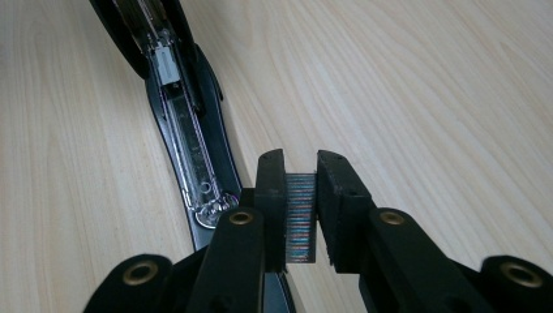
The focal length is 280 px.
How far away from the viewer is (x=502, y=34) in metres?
0.233

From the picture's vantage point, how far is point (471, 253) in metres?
0.180

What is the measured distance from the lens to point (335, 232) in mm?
75

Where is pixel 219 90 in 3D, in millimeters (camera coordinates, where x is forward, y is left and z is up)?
(222, 44, 51)

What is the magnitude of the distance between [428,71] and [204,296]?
240 millimetres

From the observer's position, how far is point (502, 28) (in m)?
0.235

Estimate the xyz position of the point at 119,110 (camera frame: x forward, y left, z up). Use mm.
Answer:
(224, 124, 36)

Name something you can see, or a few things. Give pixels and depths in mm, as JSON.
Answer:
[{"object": "staple strip", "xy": [300, 217], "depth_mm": 95}]

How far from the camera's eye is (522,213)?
18.7cm

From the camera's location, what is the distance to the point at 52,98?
0.230 m

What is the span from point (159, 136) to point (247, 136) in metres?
0.067

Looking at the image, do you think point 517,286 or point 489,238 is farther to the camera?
point 489,238

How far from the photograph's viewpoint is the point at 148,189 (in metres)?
0.202

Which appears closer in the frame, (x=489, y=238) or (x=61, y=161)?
(x=489, y=238)

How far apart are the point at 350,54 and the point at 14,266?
11.28 inches

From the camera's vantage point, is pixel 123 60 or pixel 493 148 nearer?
pixel 493 148

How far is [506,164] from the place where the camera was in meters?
0.198

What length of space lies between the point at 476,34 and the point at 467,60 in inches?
1.12
